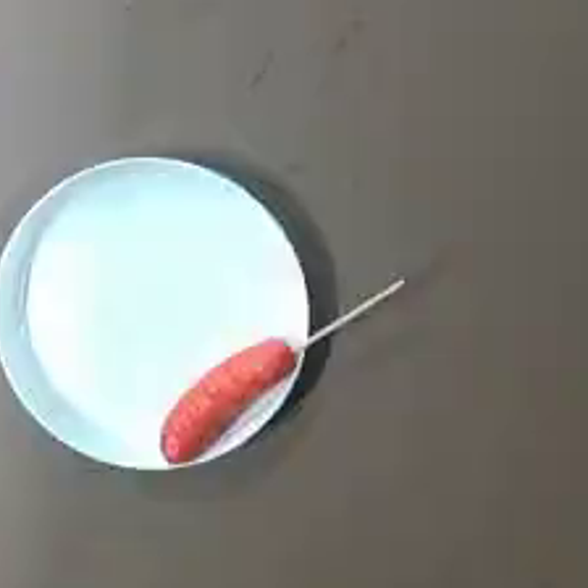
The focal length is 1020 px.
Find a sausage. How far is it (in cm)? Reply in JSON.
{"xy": [253, 371], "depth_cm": 57.6}
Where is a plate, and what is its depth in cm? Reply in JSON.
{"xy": [148, 269], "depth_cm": 59.4}
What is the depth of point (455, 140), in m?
0.58
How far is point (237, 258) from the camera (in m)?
0.59
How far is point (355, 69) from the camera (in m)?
0.58
